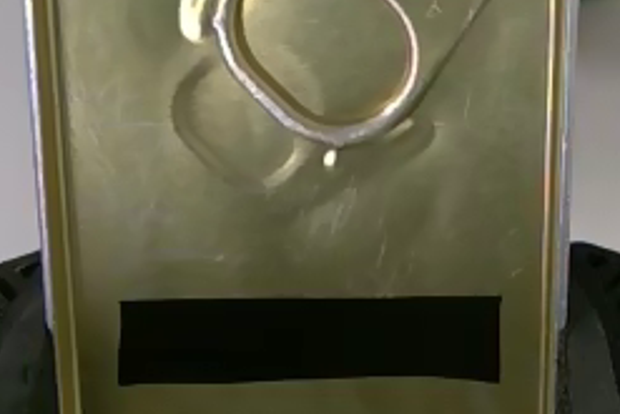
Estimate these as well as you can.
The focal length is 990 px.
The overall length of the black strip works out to 39 millimeters.
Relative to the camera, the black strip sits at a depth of 101 millimeters.
